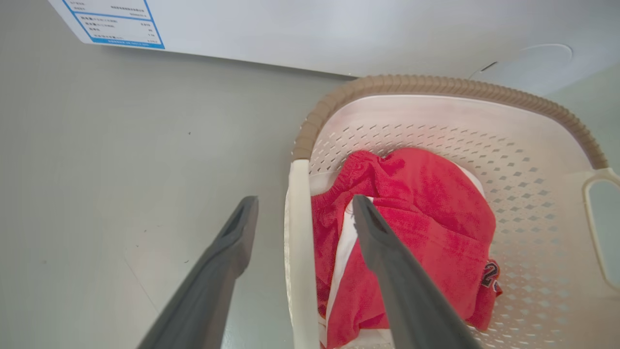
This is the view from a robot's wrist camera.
what's the real distance the spot at (484, 293) to the spot at (86, 179)
Give it in centimeters. Reply in plain English. It comes to 43.6 centimetres.
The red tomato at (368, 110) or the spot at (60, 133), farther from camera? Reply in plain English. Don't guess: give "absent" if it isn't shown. absent
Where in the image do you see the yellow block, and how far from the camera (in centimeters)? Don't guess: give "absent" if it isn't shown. absent
What's the range from the camera to the spot at (285, 90), in centimeters? Reply in plain English. That's 30.9 centimetres.
Find a blue-edged label and give the pixel. Don't guess: give "absent" if it isn't shown. (116, 24)
